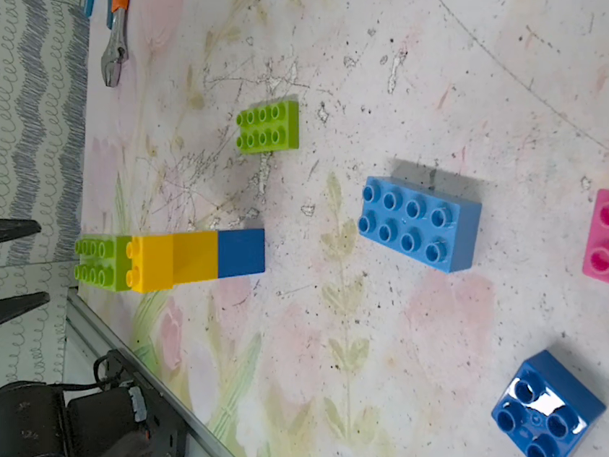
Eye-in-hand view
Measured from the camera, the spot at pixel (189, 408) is 0.50 m away.
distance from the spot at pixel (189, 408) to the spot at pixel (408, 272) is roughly 0.31 m
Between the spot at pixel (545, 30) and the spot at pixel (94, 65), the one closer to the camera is the spot at pixel (545, 30).
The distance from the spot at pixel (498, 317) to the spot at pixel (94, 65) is 0.66 m.
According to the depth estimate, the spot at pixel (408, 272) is 0.27 m from the camera.
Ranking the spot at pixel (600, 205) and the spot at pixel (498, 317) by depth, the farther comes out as the spot at pixel (498, 317).
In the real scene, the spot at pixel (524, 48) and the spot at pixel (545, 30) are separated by 0.01 m, point to point.
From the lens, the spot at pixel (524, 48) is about 0.21 m away.
